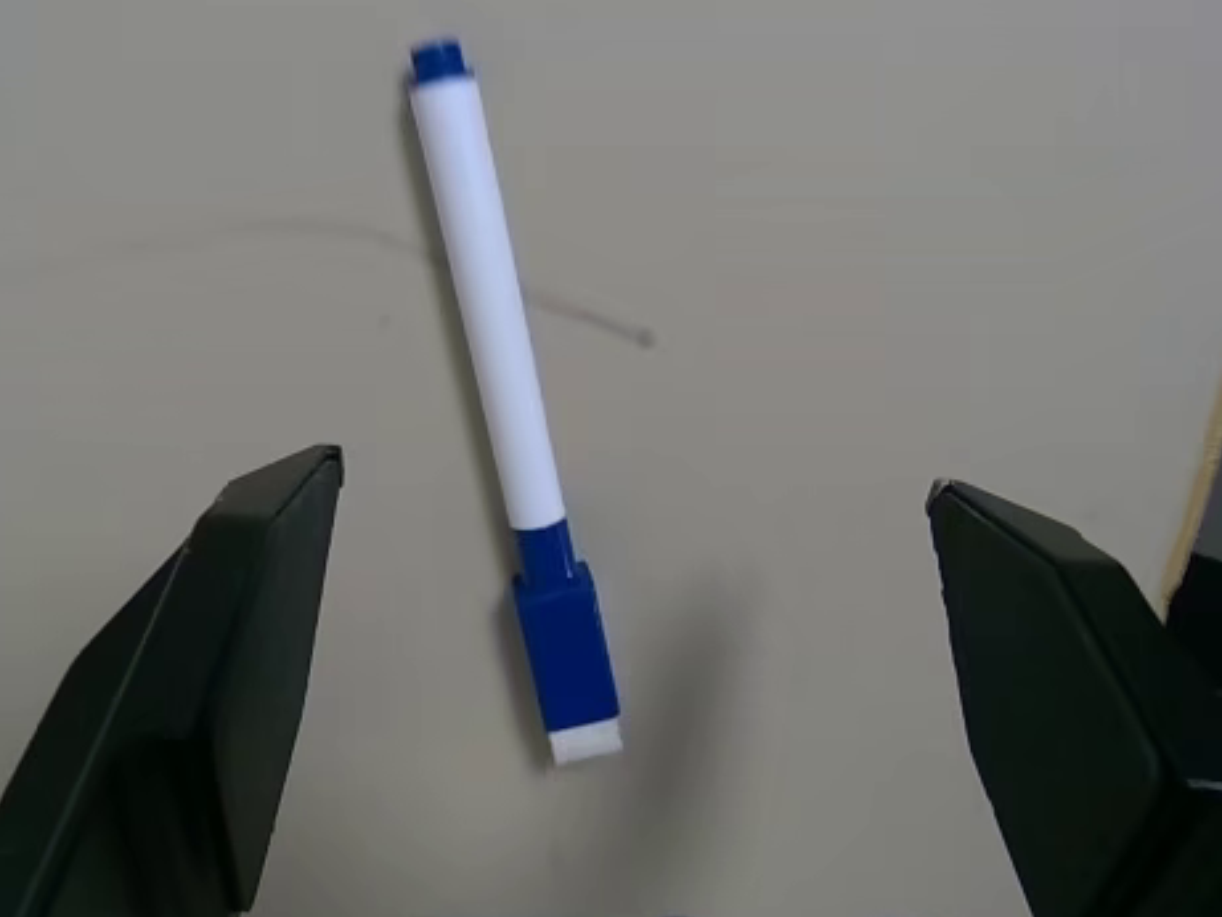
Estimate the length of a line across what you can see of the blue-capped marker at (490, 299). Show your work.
Physical span ≈ 12.6 cm
Endpoints: (435, 44), (589, 759)
Span in pixels = sqrt((589 - 435)^2 + (759 - 44)^2) = 731 px
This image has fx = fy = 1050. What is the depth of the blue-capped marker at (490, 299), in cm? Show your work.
Distance from the camera = focal length * physical span / span in pixels = 1050 * 12.6 / 731 = 18.1 cm
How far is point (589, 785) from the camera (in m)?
0.199
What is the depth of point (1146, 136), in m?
0.179
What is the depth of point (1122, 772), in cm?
8.4
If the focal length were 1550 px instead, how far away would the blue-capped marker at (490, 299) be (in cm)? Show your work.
Distance from the camera = focal length * physical span / span in pixels = 1550 * 12.6 / 731 = 26.7 cm
